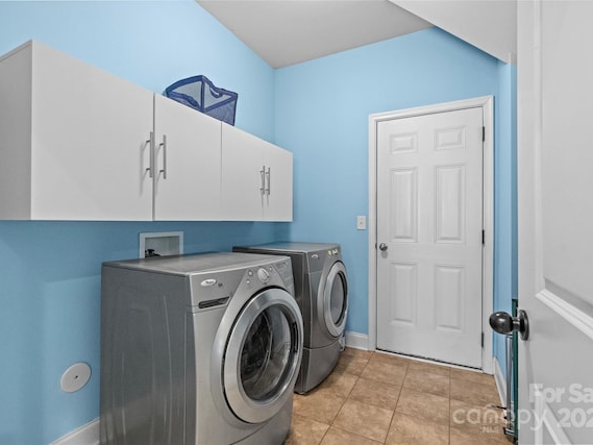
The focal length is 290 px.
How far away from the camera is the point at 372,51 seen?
2600 mm

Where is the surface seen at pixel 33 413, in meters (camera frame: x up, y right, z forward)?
(-0.83, -1.13, 1.30)

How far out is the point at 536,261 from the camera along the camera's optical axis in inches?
23.8

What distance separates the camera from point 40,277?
1314 mm

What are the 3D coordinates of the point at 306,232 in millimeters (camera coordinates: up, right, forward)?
(-102, 104, 2867)

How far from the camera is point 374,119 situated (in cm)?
258

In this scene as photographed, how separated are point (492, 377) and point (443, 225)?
1.17m

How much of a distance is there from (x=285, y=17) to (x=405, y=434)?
2.90 m

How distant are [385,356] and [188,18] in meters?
3.00

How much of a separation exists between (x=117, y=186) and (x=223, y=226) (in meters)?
1.11

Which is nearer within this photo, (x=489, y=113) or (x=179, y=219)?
(x=179, y=219)

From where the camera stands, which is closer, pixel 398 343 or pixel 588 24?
pixel 588 24

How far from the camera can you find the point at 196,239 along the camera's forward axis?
212 cm

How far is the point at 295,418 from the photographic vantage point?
5.68 ft

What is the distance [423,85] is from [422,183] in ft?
2.66

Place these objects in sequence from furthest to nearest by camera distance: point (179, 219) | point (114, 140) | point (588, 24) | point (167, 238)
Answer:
point (167, 238) > point (179, 219) > point (114, 140) > point (588, 24)

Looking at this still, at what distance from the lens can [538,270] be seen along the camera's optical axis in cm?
60

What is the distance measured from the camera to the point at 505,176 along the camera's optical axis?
1.86 meters

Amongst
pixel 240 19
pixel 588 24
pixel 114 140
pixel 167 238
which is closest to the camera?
pixel 588 24

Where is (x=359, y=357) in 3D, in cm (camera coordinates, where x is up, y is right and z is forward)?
(-115, 53, 248)

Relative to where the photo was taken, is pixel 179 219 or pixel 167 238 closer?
pixel 179 219

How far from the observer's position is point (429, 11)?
191 cm

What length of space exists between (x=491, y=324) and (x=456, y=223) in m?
1.87
